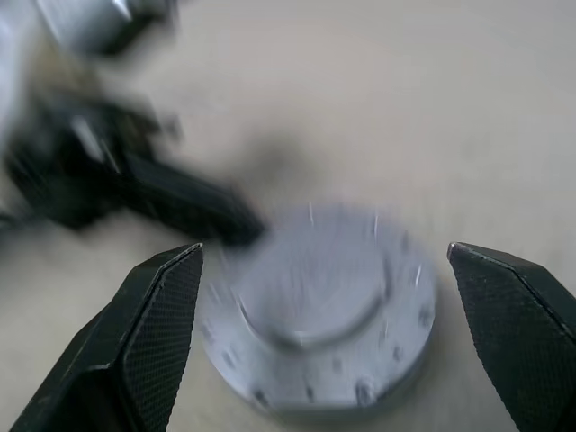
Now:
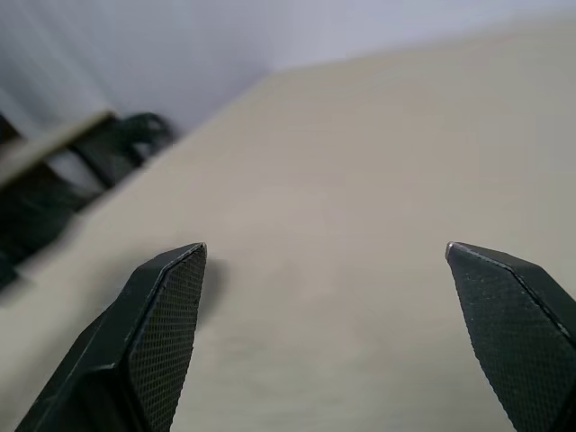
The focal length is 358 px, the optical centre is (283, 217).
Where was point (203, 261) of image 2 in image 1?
on the gripper
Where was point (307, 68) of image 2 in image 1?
out of view
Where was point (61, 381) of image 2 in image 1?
on the gripper
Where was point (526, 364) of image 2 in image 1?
on the gripper
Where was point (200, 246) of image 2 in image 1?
on the gripper
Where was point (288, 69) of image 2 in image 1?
out of view
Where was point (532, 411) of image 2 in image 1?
on the gripper
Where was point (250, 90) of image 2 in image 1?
out of view
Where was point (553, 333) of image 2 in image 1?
on the gripper
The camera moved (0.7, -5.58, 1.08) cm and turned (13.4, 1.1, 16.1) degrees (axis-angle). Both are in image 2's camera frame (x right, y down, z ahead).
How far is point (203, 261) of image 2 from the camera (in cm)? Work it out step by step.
Same point in image 1: it moves with the camera, so can't triangulate
Depth ≈ 10.4 cm
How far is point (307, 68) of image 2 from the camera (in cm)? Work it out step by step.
Same point in image 1: out of view, so can't triangulate
Depth ≈ 73.7 cm
